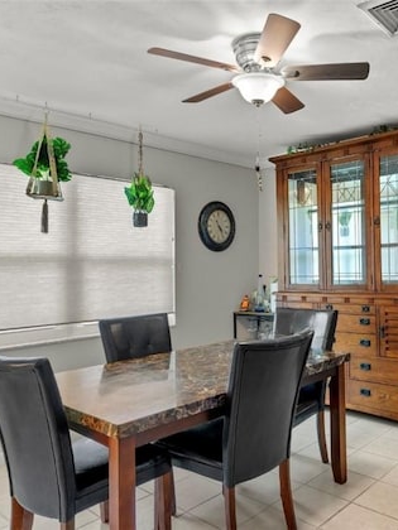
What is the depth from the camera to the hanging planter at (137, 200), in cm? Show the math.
Edges: (133, 176), (147, 226)
Physical size parallel to the image plane ≈ 31.4 cm
Size in pixels = √((147 - 133)² + (226 - 176)²) = 52 px
Focal length ≈ 470 px
Depth = focal length · physical size / size in pixels = 470 · 31.4 / 52 = 283.8 cm
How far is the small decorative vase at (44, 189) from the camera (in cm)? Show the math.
Edges: (25, 189), (62, 192)
Physical size parallel to the image plane ≈ 17.5 cm
Size in pixels = √((62 - 25)² + (192 - 189)²) = 37 px
Depth = focal length · physical size / size in pixels = 470 · 17.5 / 37 = 222.3 cm
